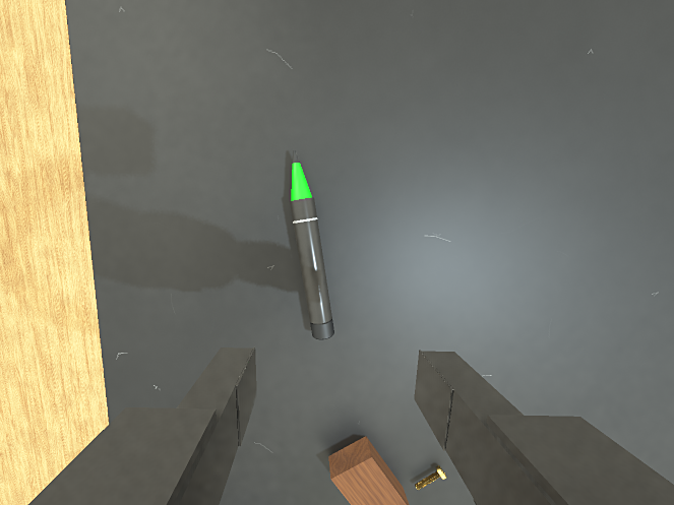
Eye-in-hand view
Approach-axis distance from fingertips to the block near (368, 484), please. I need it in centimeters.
The block near (368, 484): 7.9cm.
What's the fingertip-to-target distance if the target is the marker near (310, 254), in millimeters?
89mm in a straight line.
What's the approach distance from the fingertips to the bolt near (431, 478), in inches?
About 3.7in along the axis.
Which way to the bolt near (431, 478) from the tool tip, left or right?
That's right.
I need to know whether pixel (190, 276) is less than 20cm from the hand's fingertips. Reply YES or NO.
YES.
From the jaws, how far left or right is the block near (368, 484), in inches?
Roughly 1.4in to the right for the block near (368, 484).
